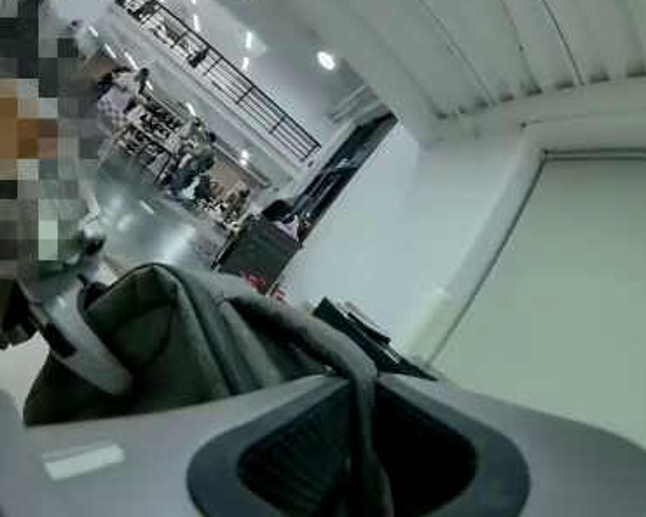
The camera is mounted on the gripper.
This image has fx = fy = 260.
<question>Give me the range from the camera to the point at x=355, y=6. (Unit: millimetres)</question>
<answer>1715mm</answer>
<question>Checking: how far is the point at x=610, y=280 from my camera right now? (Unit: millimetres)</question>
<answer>766mm</answer>
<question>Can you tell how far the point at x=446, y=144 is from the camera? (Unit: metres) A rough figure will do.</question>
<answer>2.15m</answer>
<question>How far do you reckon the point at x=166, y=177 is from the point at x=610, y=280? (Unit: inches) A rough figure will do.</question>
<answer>211in</answer>
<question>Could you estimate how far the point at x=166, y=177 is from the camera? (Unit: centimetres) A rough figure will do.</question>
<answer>411cm</answer>
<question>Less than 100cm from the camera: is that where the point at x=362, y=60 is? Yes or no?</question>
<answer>No</answer>
